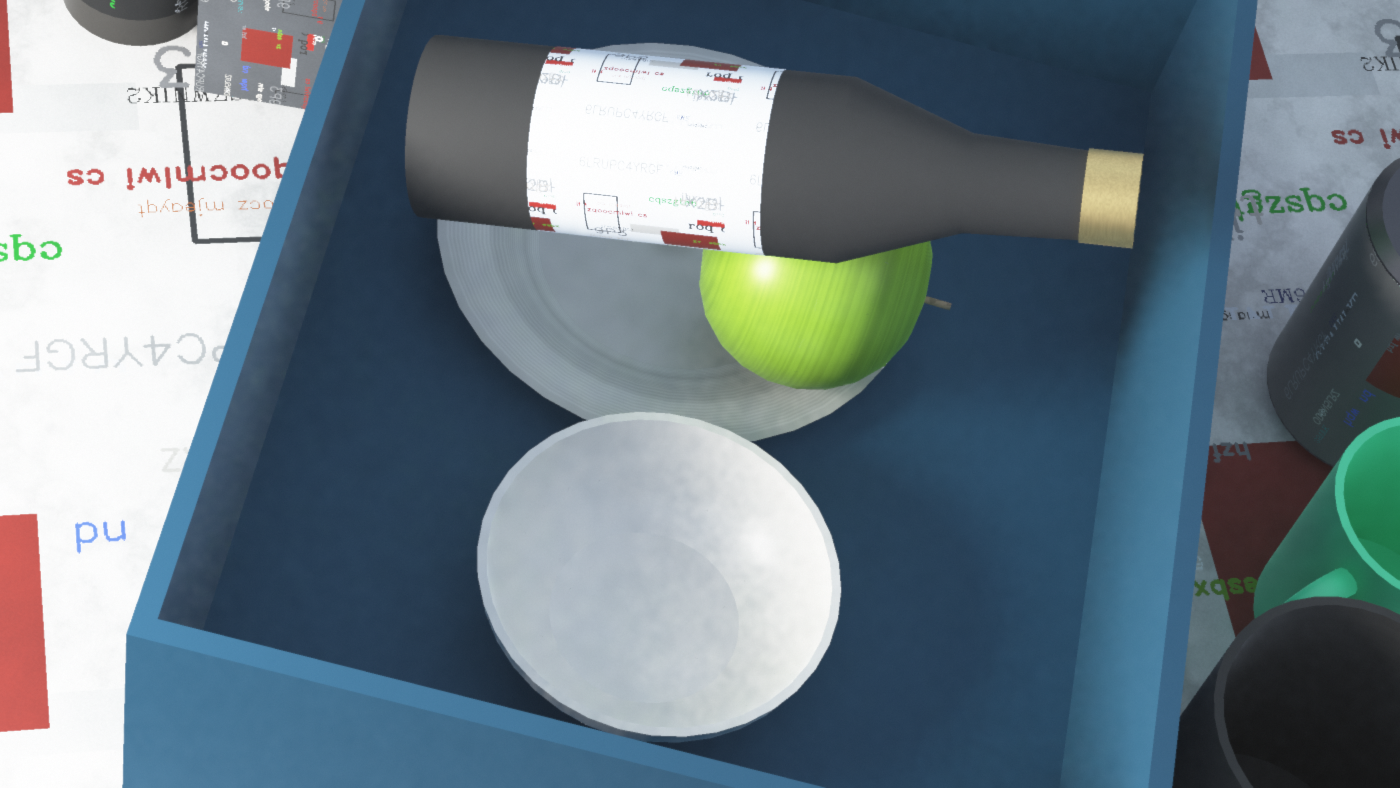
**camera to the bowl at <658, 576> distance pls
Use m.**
0.992 m.

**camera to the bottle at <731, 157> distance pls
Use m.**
0.922 m.

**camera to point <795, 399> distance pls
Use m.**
1.028 m.

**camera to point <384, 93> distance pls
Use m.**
1.085 m.

